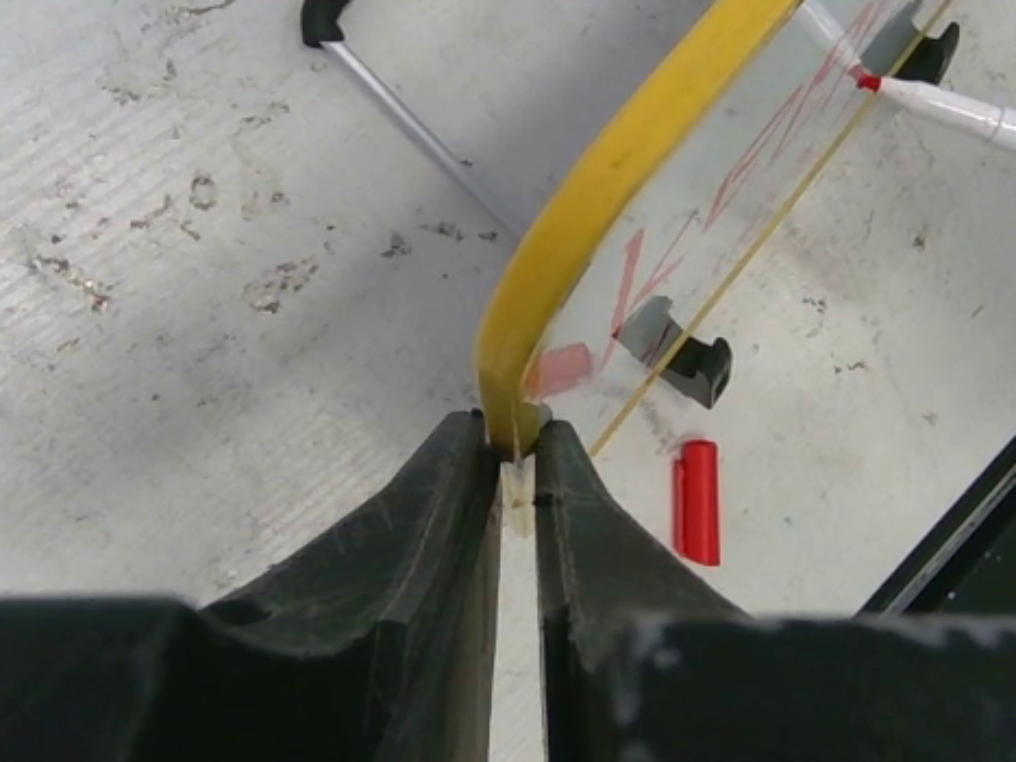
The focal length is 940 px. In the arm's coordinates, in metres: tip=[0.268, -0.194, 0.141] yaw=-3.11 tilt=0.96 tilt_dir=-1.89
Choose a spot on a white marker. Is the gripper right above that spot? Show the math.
White marker: pixel (1014, 131)
Going straight down, the gripper lands at: (329, 386)
Offset right in the image ≈ 0.138 m
Offset up in the image ≈ 0.066 m
Image right, in the arm's axes = (cos(yaw), sin(yaw)) = (cos(-3.11), sin(-3.11)) = (-1.000, -0.032)
Image up, in the arm's axes = (-sin(yaw), cos(yaw)) = (0.032, -1.000)
Move = offset right × image right + offset up × image up = 0.138 × (-1.000, -0.032) + 0.066 × (0.032, -1.000) = (-0.136, -0.070) m
Goal = tip + move = (0.268, -0.194) + (-0.136, -0.070) = (0.132, -0.264) m
Length of the move = √((-0.136)² + (-0.070)²) = 0.153 m
Lined up (within 0.02 m)? 0.153 ≥ 0.02, so no
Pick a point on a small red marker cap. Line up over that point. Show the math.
Small red marker cap: pixel (695, 469)
Going straight down, the gripper lands at: (329, 386)
Offset right in the image ≈ 0.121 m
Offset up in the image ≈ -0.030 m
Image right, in the arm's axes = (cos(yaw), sin(yaw)) = (cos(-3.11), sin(-3.11)) = (-1.000, -0.032)
Image up, in the arm's axes = (-sin(yaw), cos(yaw)) = (0.032, -1.000)
Move = offset right × image right + offset up × image up = 0.121 × (-1.000, -0.032) + (-0.030) × (0.032, -1.000) = (-0.122, 0.026) m
Goal = tip + move = (0.268, -0.194) + (-0.122, 0.026) = (0.146, -0.168) m
Length of the move = √((-0.122)² + 0.026²) = 0.125 m
Already lined up (within 0.02 m)? 0.125 ≥ 0.02, so no
